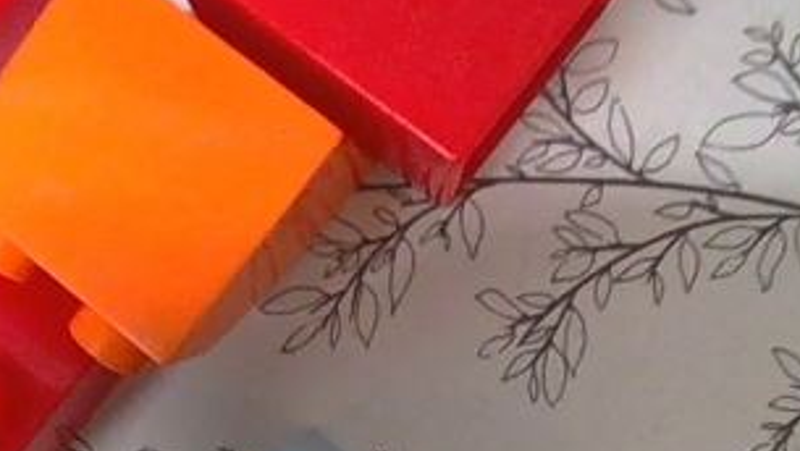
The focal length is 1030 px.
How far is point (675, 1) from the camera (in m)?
0.12
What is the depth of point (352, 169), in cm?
11.3
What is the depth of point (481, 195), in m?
0.12
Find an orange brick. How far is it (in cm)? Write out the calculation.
Location: (129, 161)
Edges: (58, 282), (235, 51)
Span in pixels = sqrt((235 - 58)^2 + (282 - 51)^2) = 291 px
Actual span ≈ 2.8 cm
Depth = focal length * actual span / span in pixels = 1030 * 2.8 / 291 = 9.9 cm
